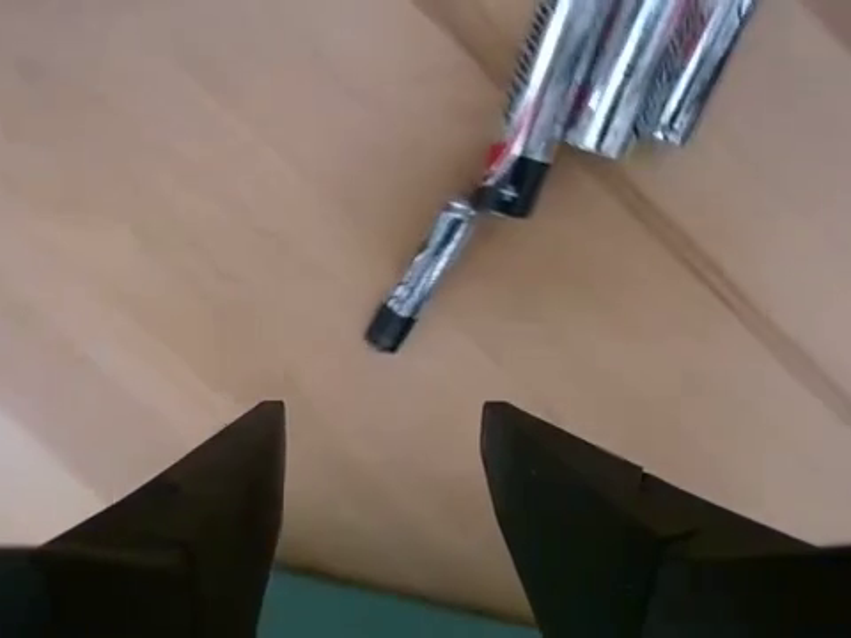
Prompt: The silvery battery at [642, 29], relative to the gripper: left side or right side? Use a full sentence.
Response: In this image, the silvery battery at [642, 29] sits on the gripper's right.

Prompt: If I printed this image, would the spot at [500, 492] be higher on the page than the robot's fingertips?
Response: No.

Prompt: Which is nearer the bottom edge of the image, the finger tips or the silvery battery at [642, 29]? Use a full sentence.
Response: The finger tips are nearer the bottom of the image than the silvery battery at [642, 29].

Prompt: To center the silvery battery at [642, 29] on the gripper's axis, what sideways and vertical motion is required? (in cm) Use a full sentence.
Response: Aligning the claw with the silvery battery at [642, 29] in gripper coordinates takes 4.7 cm right and 7.2 cm up.

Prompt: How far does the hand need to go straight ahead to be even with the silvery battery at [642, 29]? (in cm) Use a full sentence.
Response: The silvery battery at [642, 29] lies ahead of the gripper tips, along the gripper axis, by 2.7 cm.

